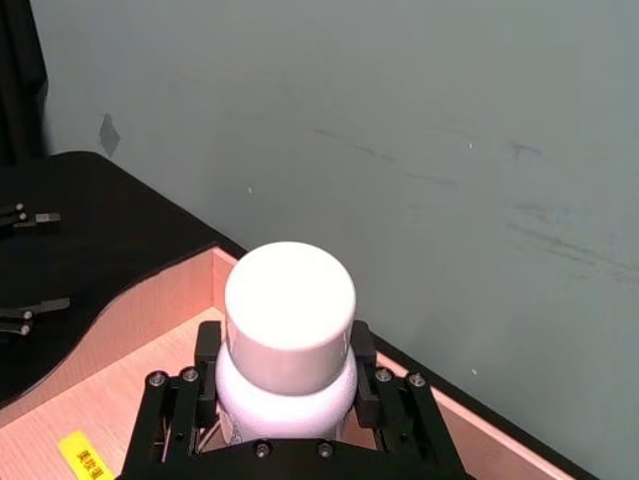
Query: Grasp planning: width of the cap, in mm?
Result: 31 mm
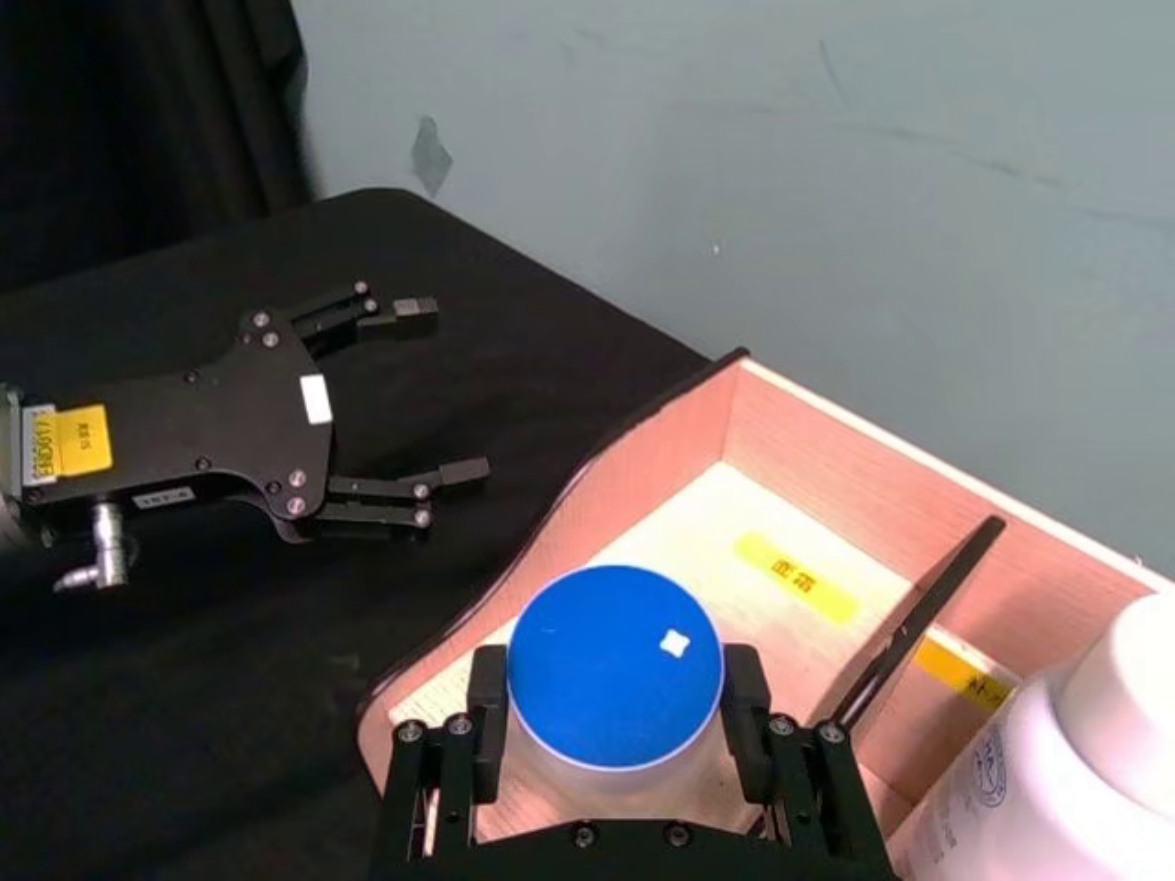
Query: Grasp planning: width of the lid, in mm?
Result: 46 mm
